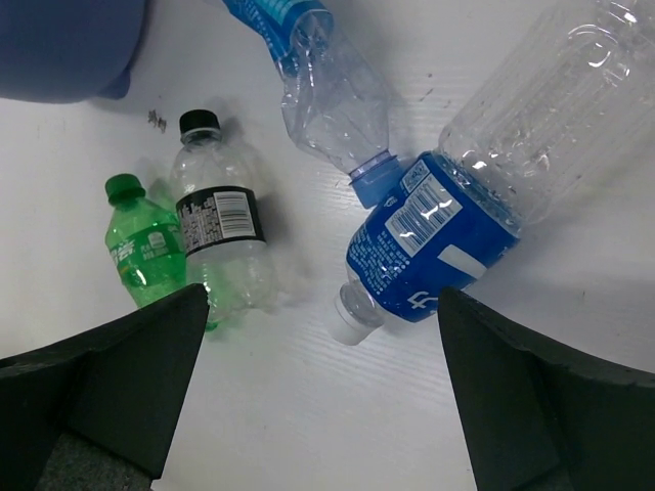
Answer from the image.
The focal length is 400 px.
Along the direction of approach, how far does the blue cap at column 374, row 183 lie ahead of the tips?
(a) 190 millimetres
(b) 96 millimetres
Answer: b
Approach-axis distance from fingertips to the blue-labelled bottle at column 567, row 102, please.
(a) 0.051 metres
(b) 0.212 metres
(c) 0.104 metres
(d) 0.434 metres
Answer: c
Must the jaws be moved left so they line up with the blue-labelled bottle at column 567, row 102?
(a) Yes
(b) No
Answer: b
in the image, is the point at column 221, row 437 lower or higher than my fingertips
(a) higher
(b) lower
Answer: b
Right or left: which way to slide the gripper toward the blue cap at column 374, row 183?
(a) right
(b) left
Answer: a
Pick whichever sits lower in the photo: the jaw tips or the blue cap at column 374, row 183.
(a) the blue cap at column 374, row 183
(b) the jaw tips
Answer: b
